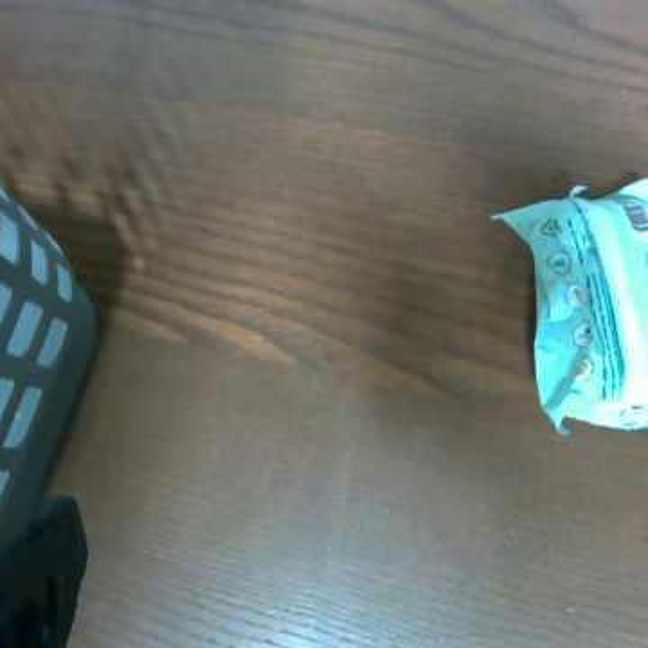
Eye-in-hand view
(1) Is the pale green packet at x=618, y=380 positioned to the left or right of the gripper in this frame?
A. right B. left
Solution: A. right
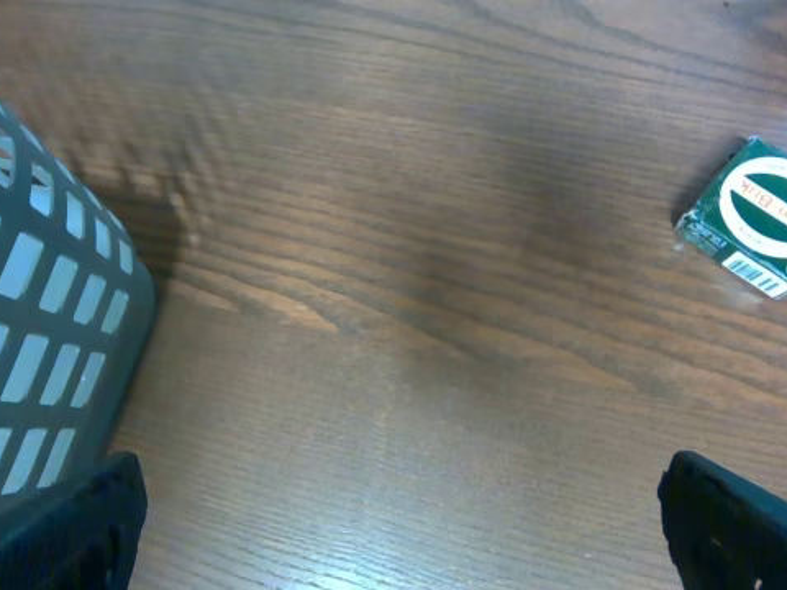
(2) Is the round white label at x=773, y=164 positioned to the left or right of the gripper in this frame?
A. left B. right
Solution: B. right
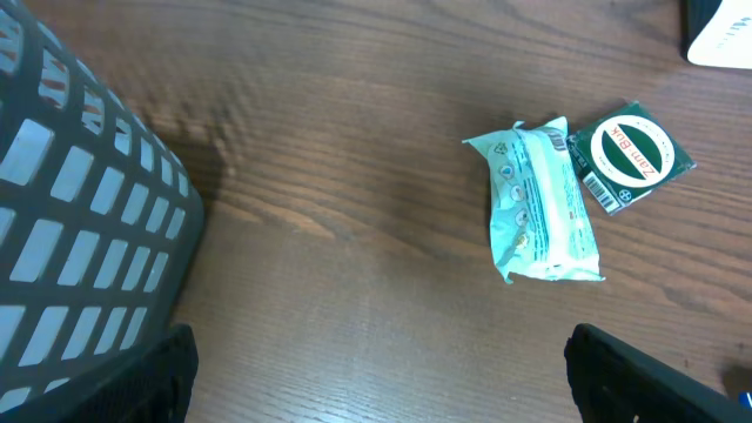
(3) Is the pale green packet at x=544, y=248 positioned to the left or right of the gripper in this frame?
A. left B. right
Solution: B. right
